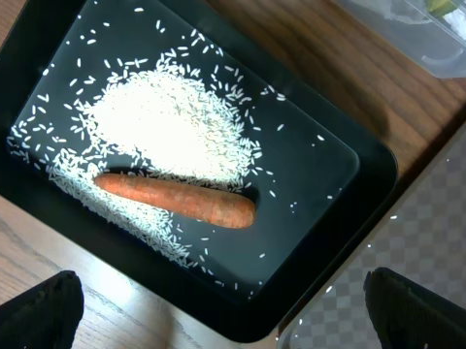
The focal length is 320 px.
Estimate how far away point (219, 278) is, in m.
0.276
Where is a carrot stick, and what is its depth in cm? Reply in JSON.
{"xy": [220, 207], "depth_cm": 24.1}
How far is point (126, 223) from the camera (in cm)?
26.5
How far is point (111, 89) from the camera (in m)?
0.244
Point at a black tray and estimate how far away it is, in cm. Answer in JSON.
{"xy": [349, 164], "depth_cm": 25.8}
